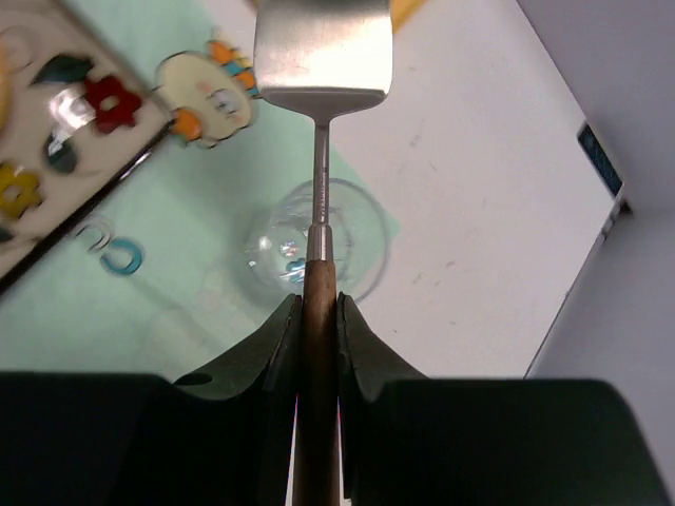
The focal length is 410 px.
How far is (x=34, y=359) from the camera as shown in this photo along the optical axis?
25.8cm

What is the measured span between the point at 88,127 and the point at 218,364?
0.249m

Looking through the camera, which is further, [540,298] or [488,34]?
[540,298]

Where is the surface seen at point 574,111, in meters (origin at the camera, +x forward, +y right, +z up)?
(0.519, 0.300, 0.188)

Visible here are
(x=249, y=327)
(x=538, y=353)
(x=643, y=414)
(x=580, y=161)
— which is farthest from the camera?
(x=580, y=161)

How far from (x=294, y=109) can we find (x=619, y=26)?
448 mm

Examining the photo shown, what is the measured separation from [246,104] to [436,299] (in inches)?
9.80

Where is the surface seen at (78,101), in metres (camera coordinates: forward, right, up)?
(0.261, -0.166, 0.101)

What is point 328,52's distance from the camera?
0.163 metres

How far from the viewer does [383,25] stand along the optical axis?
0.537ft

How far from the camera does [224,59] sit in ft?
1.030

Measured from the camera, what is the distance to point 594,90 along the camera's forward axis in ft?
1.631

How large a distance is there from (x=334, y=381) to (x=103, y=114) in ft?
0.811

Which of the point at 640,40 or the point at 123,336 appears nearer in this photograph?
the point at 123,336

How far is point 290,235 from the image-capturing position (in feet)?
1.104

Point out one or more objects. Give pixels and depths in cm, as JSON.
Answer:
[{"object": "spatula", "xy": [322, 47], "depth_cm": 16.3}]

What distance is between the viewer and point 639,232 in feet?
1.933

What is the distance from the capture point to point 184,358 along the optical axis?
0.299m
